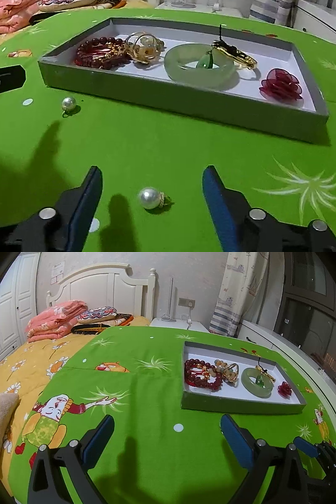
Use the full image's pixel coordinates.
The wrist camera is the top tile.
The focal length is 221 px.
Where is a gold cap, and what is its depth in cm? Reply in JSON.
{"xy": [151, 198], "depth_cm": 12.0}
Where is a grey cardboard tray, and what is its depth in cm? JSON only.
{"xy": [179, 96], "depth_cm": 17.8}
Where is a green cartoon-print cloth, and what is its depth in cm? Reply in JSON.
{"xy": [151, 145], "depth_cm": 16.5}
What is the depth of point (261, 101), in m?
0.152
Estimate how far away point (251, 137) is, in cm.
16.8
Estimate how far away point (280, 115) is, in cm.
15.3
